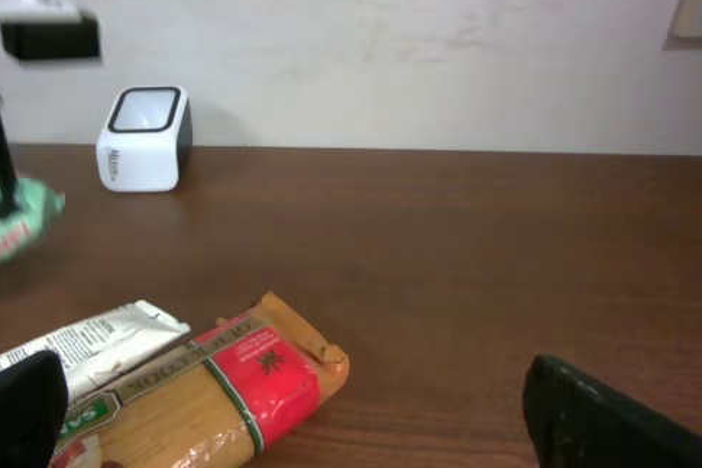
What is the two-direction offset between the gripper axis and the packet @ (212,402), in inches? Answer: Go 1.7 in left and 4.9 in down.
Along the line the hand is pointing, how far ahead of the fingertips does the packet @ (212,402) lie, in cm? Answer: 10.9 cm or so.
